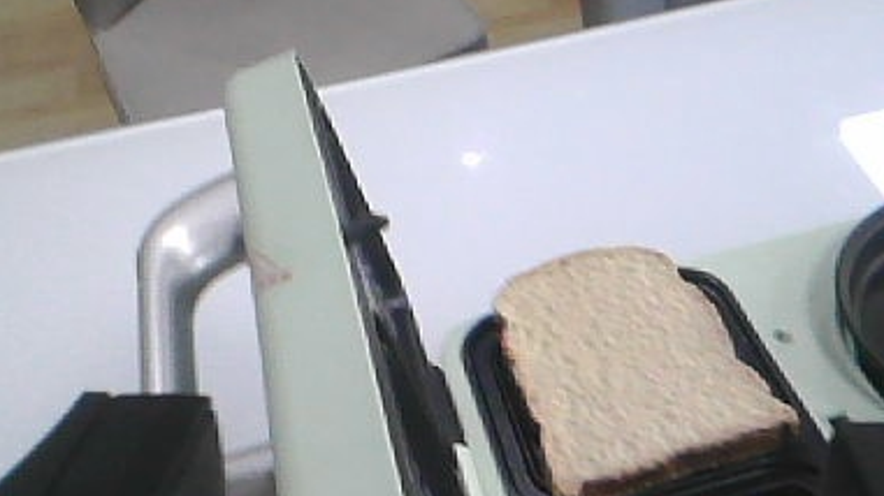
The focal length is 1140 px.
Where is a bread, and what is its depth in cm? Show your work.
Location: (636, 385)
Endpoints: (528, 400), (726, 333)
Apparent size = sqrt((726 - 528)^2 + (400 - 333)^2) = 209 px
Physical size: about 9.6 cm
Depth = focal length * physical size / apparent size = 1140 * 9.6 / 209 = 52.4 cm
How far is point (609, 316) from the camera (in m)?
0.533
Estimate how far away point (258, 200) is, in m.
0.358
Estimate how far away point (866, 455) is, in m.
0.101
